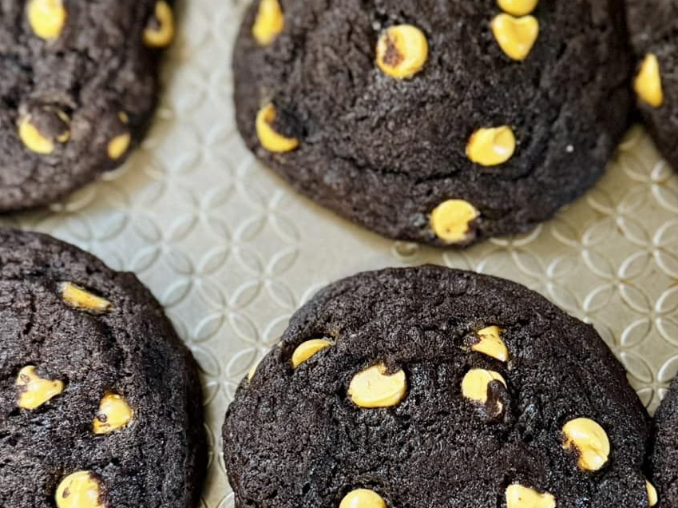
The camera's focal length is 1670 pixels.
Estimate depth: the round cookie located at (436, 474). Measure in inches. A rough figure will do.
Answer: 14
